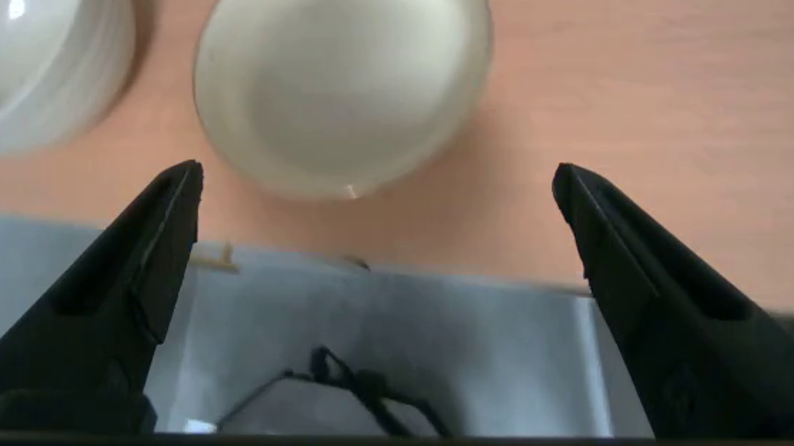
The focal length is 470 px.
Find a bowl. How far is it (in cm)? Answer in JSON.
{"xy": [345, 42], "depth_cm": 26.4}
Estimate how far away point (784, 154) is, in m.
0.20
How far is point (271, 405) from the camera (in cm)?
76.3
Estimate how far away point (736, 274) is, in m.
0.18
